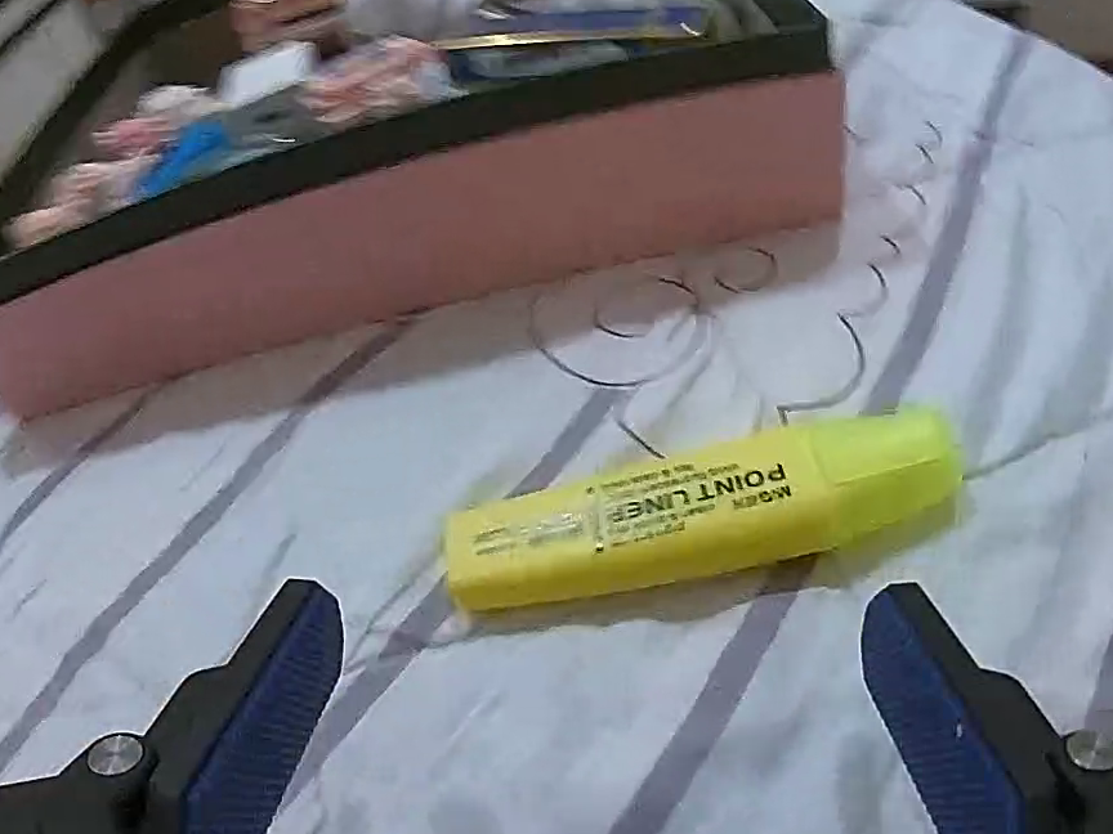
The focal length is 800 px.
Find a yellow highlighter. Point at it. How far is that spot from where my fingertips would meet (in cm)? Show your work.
Where the fingertips would meet: pixel (602, 607), depth ≈ 12.9 cm
Yellow highlighter: pixel (803, 489), depth ≈ 14.3 cm
Ahead = object depth - fingertip depth = 14.3 - 12.9 = 1.4 cm
Right of the fingertips ≈ 3.7 cm
Down from the fingertips ≈ -1.8 cm
Straight-line distance = √(ahead² + right² + down²) = √(1.4² + 3.7² + (-1.8)²) = 4.3 cm
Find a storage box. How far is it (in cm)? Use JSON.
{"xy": [710, 140], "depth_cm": 19.0}
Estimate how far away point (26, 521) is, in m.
0.188
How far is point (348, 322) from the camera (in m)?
0.216
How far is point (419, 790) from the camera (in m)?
0.130
